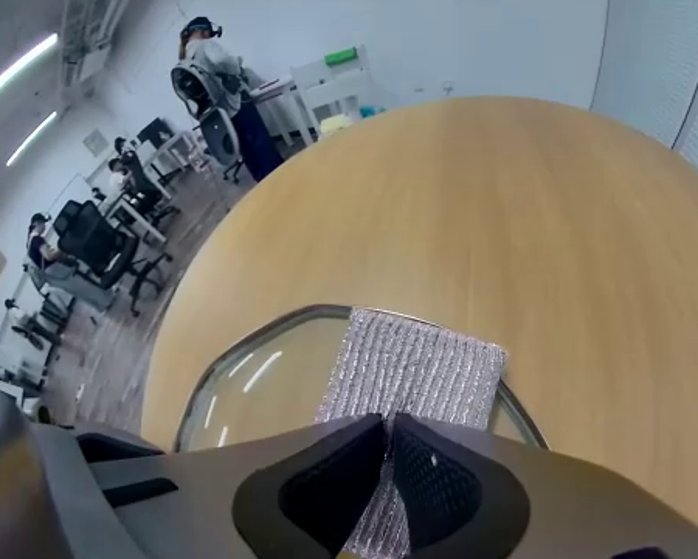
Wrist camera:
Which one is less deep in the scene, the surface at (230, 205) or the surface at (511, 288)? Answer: the surface at (511, 288)
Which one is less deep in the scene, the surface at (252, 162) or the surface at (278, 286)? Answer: the surface at (278, 286)
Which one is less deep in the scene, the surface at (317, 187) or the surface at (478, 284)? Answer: the surface at (478, 284)
